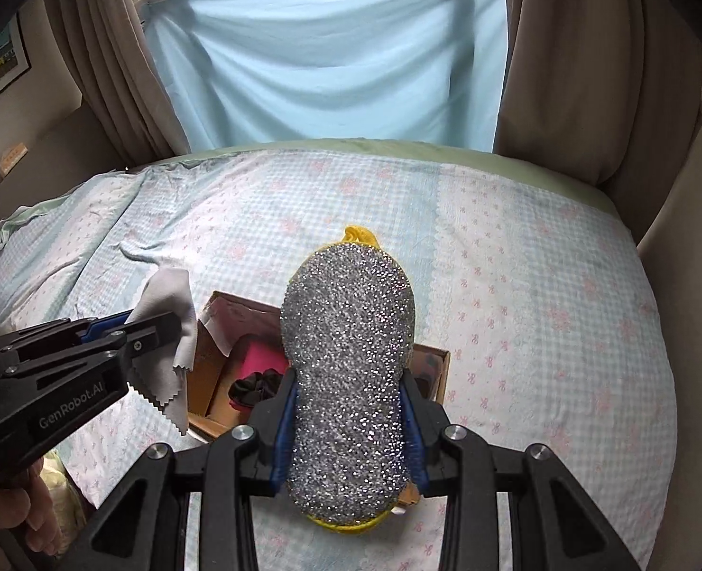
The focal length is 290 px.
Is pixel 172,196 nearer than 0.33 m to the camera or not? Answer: no
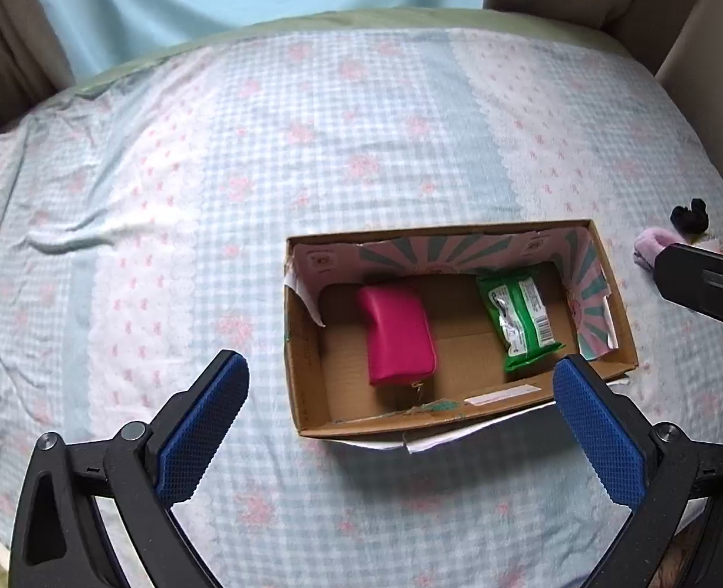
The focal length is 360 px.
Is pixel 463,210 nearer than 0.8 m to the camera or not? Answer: yes
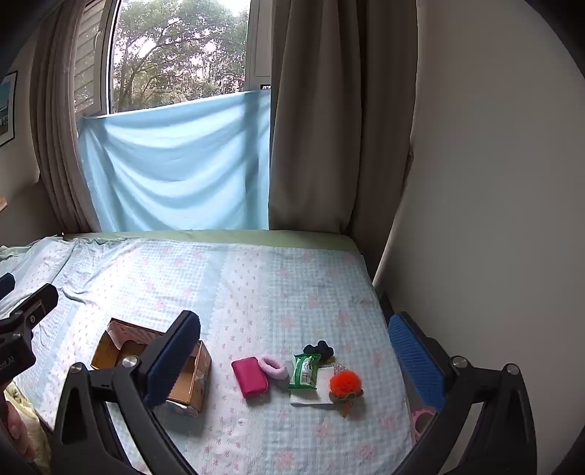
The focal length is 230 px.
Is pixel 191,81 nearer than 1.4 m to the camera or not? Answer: yes
